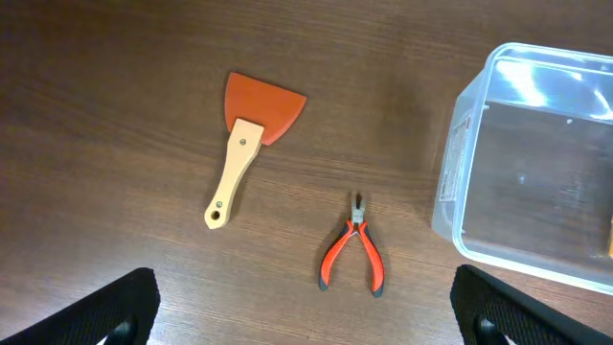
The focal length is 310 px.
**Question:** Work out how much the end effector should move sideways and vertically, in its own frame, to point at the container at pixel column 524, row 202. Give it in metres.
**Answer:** 0.241 m to the right; 0.107 m down.

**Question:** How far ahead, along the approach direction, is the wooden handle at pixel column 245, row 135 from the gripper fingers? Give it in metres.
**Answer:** Approx. 0.269 m.

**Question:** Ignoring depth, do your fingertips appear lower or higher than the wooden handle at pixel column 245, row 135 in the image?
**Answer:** Lower.

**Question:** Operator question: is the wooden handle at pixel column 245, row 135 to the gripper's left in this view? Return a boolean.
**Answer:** True

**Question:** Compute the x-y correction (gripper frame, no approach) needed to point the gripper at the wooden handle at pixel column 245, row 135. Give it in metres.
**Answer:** 0.071 m to the left; 0.047 m down.

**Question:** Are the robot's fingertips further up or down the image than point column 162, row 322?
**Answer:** Up.

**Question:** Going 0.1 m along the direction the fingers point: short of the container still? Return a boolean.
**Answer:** True

